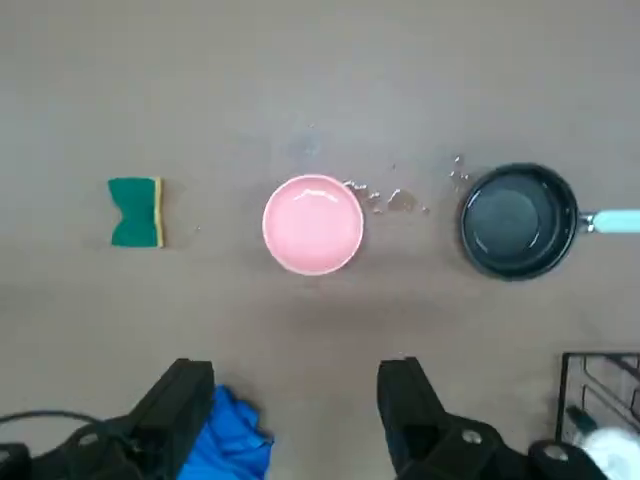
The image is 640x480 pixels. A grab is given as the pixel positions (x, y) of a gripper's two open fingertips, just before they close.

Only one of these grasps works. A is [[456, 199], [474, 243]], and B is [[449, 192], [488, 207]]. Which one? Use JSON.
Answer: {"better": "B", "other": "finger_hits_object"}

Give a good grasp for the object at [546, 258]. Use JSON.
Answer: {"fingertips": [[442, 213], [487, 230]]}

